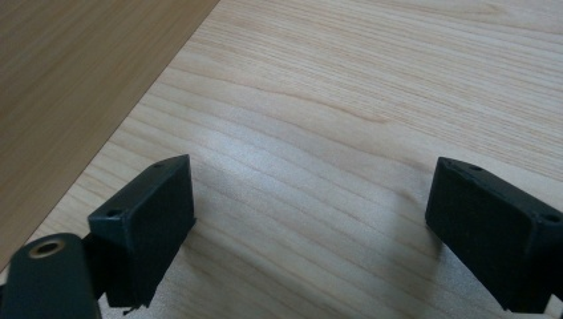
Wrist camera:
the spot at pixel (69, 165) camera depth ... 4.0 in
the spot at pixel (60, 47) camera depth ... 3.4 in
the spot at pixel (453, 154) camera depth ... 4.4 in
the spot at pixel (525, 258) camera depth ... 2.3 in
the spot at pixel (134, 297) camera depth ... 2.5 in
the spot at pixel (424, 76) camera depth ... 5.1 in
